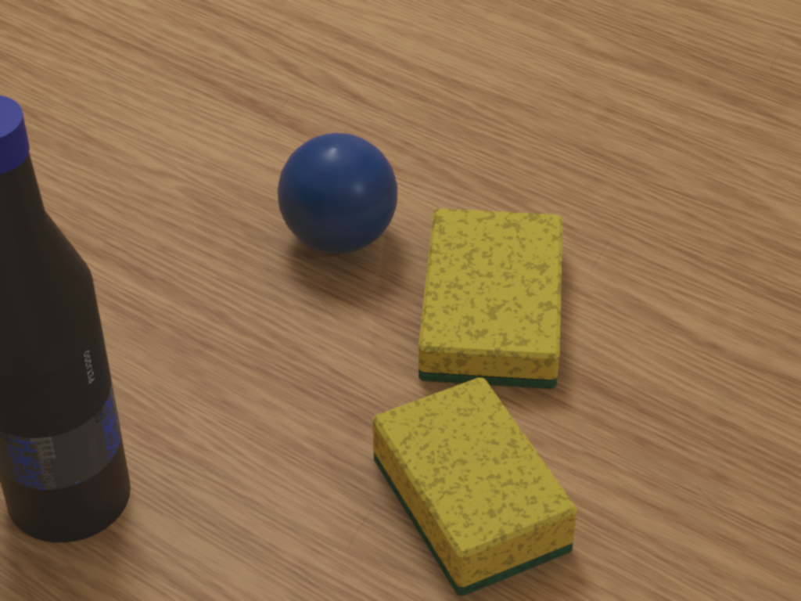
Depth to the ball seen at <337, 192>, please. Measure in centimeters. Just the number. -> 88.2
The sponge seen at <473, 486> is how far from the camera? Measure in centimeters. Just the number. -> 76.7
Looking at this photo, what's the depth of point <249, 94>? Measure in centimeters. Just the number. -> 103.5
